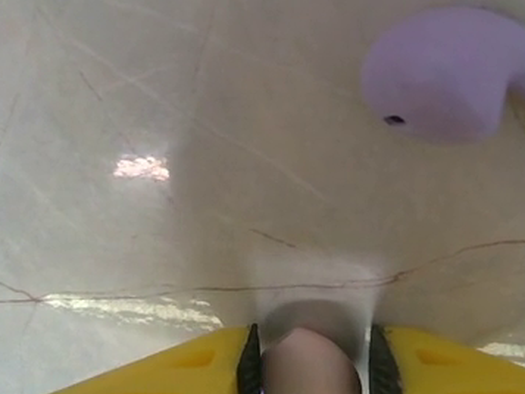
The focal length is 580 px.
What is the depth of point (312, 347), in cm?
8.7
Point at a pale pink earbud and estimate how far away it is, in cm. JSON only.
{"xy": [309, 384], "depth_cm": 8.5}
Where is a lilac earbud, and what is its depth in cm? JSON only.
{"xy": [474, 86], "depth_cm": 5.8}
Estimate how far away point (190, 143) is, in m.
0.077
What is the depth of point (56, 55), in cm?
7.4
